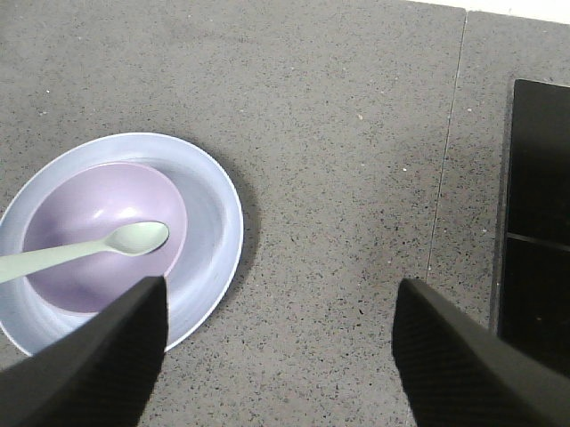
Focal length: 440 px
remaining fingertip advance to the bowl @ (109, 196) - 284 mm
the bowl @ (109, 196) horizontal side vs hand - left
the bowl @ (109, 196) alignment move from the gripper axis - 159 mm left, 75 mm down
